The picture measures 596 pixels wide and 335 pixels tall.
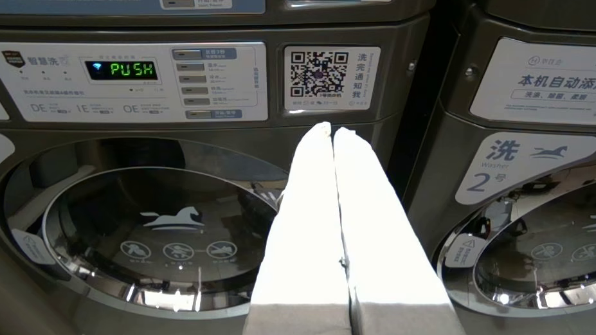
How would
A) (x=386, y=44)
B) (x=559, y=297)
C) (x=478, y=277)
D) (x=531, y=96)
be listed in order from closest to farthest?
(x=386, y=44), (x=531, y=96), (x=478, y=277), (x=559, y=297)

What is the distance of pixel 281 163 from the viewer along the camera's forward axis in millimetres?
566

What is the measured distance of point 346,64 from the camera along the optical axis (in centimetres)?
45.6

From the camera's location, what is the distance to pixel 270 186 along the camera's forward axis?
0.611 meters

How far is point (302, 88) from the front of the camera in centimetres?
47.7

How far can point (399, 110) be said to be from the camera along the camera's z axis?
536 mm

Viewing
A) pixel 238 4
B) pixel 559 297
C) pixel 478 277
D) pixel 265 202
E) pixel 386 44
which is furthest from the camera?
pixel 559 297

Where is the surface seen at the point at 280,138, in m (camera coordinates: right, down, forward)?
(-0.022, -0.036, 0.531)

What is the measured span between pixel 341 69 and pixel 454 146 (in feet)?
0.687

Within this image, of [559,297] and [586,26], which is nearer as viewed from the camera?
[586,26]

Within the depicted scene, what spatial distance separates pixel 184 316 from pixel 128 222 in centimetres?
31.3

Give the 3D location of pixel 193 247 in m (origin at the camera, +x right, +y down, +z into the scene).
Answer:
(-0.183, 0.140, 0.735)

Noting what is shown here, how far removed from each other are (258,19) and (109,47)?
0.499ft

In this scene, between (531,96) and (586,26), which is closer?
(586,26)

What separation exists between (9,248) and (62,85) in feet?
1.462

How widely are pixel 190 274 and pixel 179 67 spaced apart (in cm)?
48.7

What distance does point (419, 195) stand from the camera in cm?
66.1

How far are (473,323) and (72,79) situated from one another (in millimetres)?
952

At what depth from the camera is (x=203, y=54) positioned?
42.9cm

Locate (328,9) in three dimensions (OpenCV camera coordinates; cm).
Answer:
(2.9, -15.1, 40.4)

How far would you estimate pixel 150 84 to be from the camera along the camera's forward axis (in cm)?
45.2

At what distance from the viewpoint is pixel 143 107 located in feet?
1.560

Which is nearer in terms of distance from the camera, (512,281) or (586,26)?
(586,26)
